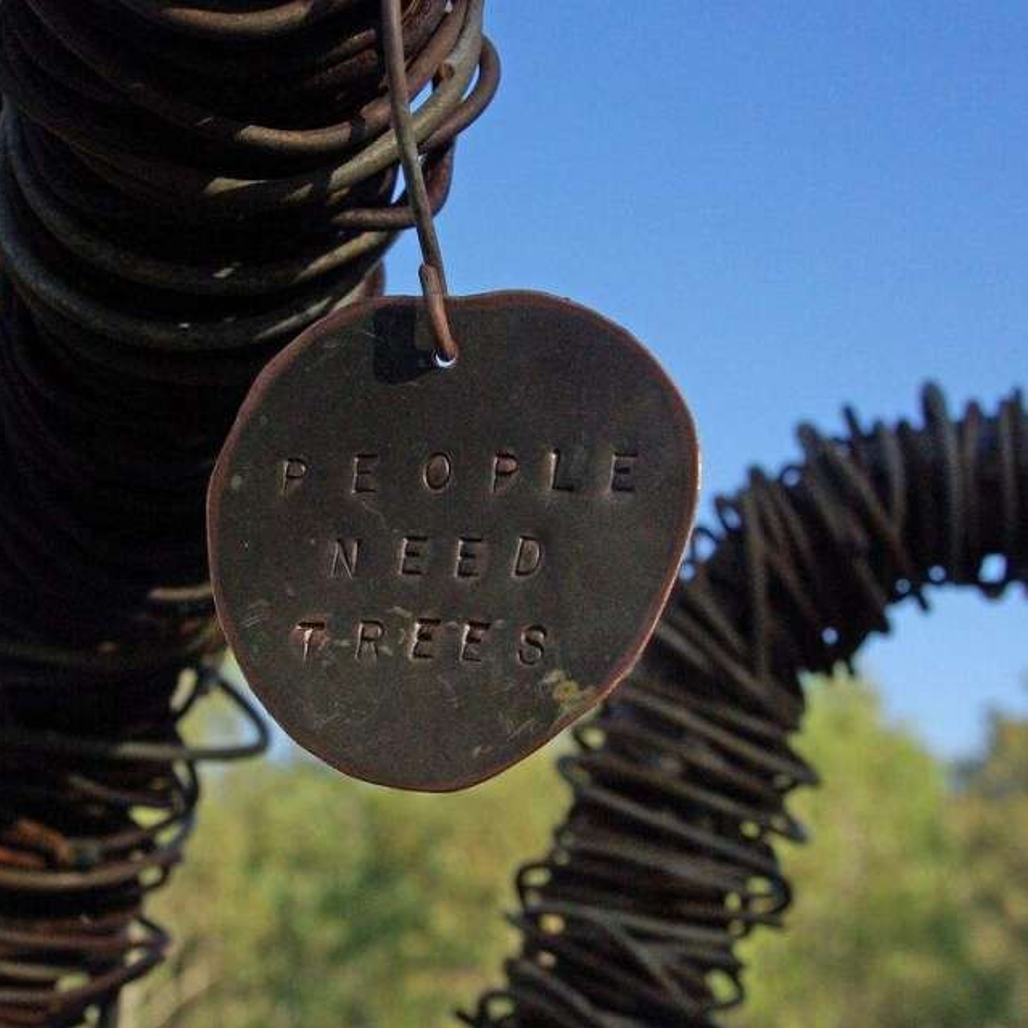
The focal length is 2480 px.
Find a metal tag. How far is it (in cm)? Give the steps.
Pixel: (446, 530)
Endpoints: (277, 718), (625, 332)
Apparent size = sqrt((625 - 277)**2 + (718 - 332)**2) = 520 px
Actual size ~ 6.2 cm
Depth = focal length * actual size / apparent size = 2480 * 6.2 / 520 = 29.6 cm
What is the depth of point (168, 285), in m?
0.299
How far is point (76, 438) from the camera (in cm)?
30.3
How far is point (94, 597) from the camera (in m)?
0.307
